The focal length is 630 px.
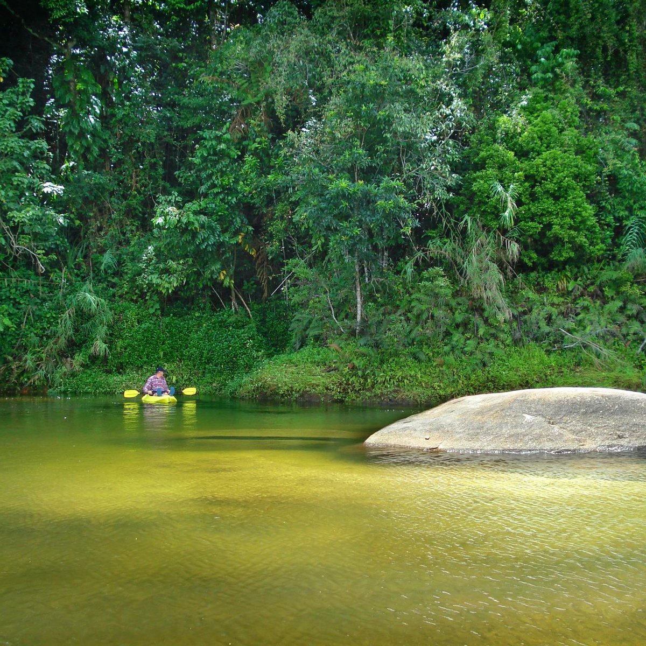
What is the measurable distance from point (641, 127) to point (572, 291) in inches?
182

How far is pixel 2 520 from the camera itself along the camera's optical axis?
13.7ft

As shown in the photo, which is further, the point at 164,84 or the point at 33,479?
the point at 164,84

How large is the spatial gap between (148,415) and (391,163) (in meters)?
6.71

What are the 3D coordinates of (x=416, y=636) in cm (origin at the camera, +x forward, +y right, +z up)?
(263, 39, -130)

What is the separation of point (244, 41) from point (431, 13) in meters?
4.39

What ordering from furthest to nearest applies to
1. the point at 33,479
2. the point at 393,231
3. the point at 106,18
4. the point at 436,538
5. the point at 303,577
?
the point at 106,18 → the point at 393,231 → the point at 33,479 → the point at 436,538 → the point at 303,577

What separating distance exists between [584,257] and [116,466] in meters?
11.2

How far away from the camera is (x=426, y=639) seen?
2604 millimetres

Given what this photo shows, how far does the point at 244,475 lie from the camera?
557cm

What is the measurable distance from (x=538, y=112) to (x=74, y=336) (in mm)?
11448

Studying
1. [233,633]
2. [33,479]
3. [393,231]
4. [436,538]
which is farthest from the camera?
[393,231]

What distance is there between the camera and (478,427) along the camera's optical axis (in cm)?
675

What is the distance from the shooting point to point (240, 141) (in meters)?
14.9

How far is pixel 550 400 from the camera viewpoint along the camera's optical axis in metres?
6.84

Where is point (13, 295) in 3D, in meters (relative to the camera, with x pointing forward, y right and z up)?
(14.55, -7.11, 0.62)

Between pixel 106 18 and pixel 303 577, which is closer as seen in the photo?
pixel 303 577

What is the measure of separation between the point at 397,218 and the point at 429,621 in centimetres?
1042

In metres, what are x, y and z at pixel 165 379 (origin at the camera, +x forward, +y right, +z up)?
(13.86, -3.45, -1.24)

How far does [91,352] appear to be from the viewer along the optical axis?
14703mm

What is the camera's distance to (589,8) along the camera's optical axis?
1395 centimetres

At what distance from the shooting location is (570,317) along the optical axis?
1303cm

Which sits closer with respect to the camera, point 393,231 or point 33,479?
point 33,479
